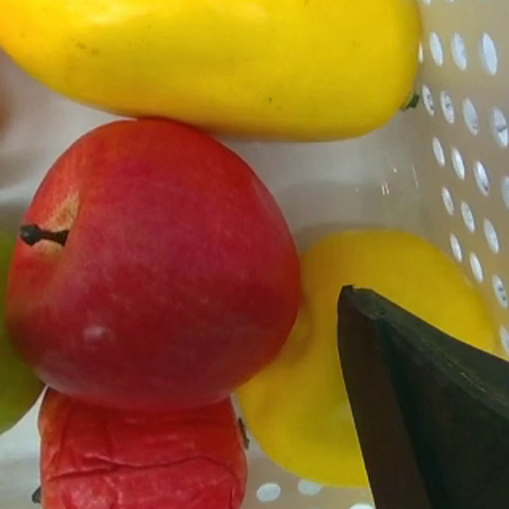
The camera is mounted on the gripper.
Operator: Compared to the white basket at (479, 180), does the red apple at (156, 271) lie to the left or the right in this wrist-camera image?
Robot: left
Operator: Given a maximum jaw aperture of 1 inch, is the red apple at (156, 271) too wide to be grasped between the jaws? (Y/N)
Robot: Y
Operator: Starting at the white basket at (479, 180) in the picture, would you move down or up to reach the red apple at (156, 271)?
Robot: down
